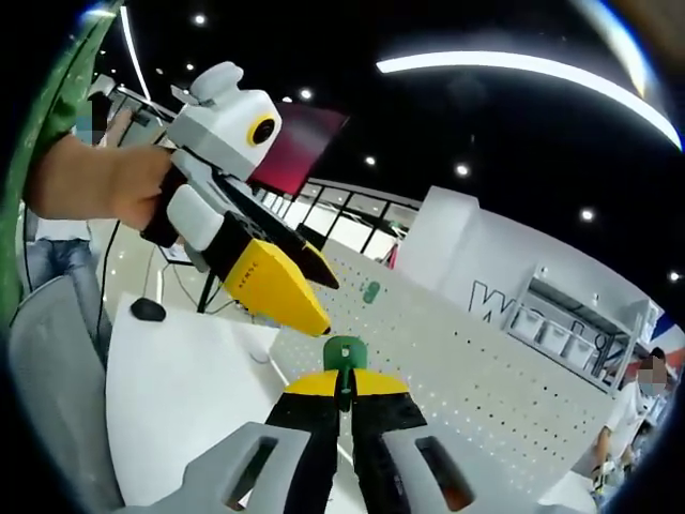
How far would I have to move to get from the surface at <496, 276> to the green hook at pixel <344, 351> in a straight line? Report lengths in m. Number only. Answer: 2.777
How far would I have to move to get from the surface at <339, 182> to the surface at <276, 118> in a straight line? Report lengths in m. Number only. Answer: 5.508
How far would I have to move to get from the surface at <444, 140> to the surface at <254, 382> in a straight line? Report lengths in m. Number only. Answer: 3.178
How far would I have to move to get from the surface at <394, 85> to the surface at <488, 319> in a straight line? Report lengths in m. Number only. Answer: 2.925
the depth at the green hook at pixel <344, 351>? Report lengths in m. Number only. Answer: 0.121
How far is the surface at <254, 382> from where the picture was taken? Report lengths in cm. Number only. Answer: 44.0
